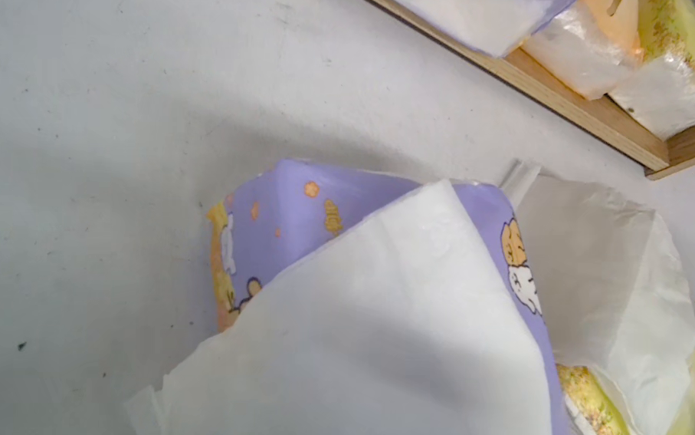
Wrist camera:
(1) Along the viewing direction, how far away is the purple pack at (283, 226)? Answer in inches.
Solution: Around 5.2 in.
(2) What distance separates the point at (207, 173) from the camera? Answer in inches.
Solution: Roughly 7.3 in from the viewpoint.
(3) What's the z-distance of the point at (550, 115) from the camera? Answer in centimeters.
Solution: Approximately 32.8 cm.
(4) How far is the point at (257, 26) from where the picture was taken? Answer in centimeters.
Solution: Estimated at 21.4 cm.
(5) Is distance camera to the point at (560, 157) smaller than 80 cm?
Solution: yes
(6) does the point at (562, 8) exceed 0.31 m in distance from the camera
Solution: no
